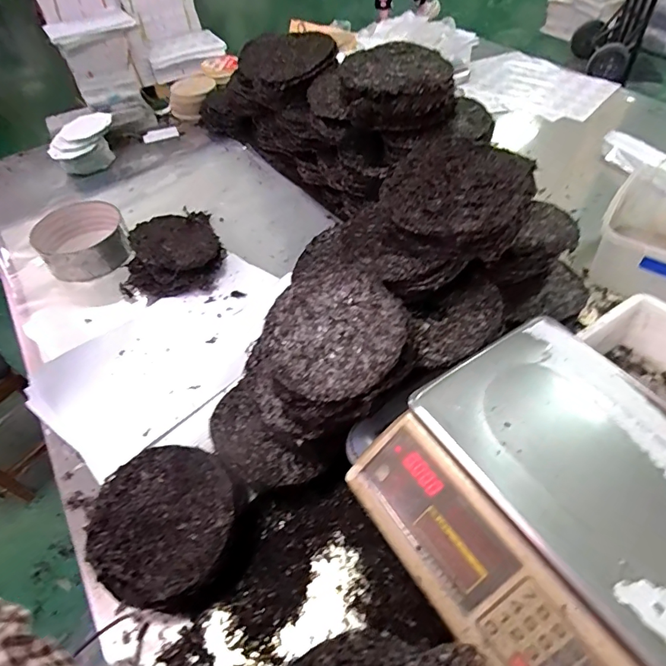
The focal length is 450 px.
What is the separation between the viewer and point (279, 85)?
102.2 cm

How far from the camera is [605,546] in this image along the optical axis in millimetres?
413

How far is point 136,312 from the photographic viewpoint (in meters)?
0.98

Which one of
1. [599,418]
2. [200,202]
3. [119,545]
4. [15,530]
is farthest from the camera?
[15,530]

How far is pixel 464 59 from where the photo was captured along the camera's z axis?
1524 millimetres

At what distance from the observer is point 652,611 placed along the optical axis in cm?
37.6

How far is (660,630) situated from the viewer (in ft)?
1.20

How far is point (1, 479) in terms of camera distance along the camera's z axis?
1349mm

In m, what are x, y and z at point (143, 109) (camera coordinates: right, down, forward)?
(-0.616, -0.725, 1.474)

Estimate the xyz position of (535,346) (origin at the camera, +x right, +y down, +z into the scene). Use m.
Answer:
(0.249, 0.017, 0.558)

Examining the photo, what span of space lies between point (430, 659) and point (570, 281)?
0.64 m

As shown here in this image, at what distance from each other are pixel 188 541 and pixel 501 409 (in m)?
0.45

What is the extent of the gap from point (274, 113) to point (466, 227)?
2.188 ft

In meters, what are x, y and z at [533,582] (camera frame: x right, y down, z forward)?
(0.188, 0.235, 0.427)

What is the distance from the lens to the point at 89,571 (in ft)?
1.95

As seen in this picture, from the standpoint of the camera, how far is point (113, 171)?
4.554ft

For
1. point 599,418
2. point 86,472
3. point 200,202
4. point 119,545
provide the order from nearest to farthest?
point 599,418, point 119,545, point 86,472, point 200,202

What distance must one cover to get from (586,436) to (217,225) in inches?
37.49

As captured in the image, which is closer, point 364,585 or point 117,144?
point 364,585

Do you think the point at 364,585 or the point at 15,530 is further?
the point at 15,530

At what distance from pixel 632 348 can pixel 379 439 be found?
59.8 cm

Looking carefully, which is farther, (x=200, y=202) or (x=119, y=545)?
(x=200, y=202)

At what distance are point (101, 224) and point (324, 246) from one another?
0.63m
